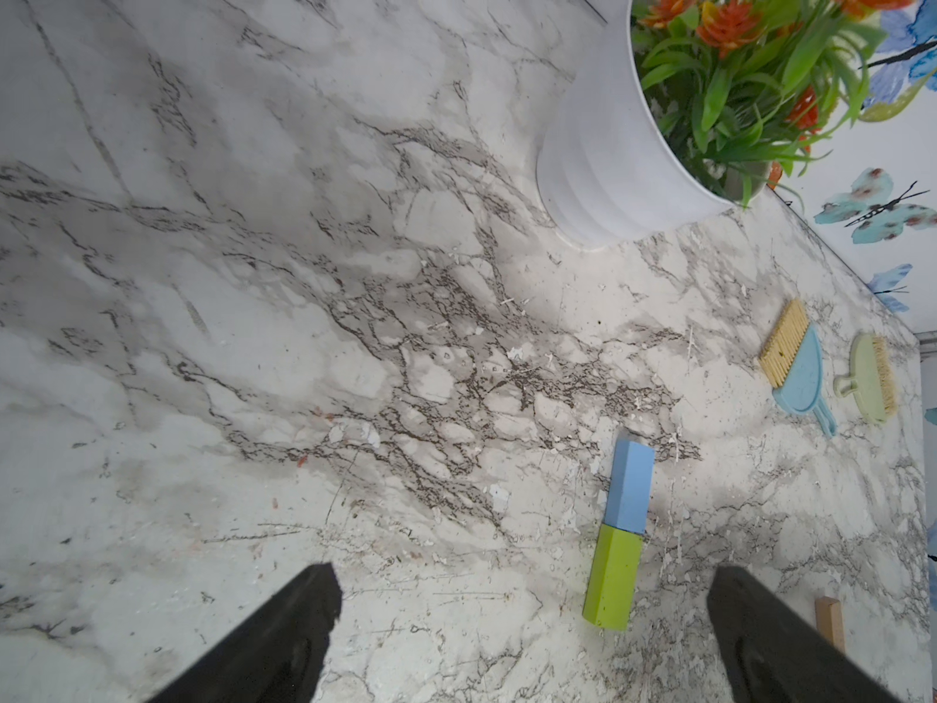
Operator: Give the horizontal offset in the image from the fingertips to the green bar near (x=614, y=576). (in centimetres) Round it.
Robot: 6 centimetres right, roughly.
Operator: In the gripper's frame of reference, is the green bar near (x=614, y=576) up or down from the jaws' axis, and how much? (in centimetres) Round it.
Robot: Go 16 centimetres down.
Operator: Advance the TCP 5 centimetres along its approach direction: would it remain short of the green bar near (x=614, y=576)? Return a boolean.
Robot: True
